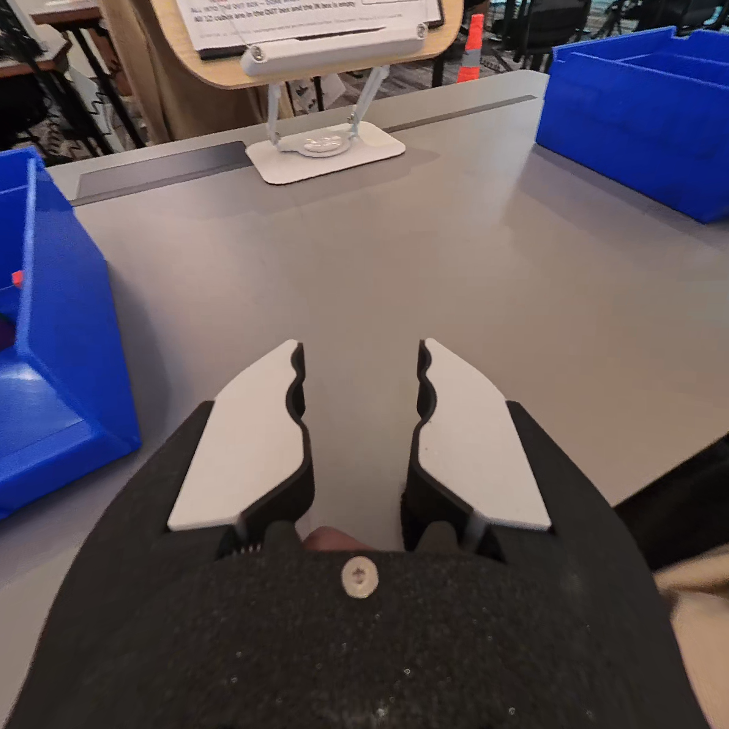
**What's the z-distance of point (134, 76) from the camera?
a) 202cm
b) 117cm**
b) 117cm

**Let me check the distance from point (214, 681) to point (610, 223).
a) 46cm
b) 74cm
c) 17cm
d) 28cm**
a) 46cm

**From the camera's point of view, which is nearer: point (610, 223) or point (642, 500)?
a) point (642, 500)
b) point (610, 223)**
a) point (642, 500)

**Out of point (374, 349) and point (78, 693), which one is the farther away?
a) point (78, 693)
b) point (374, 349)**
b) point (374, 349)

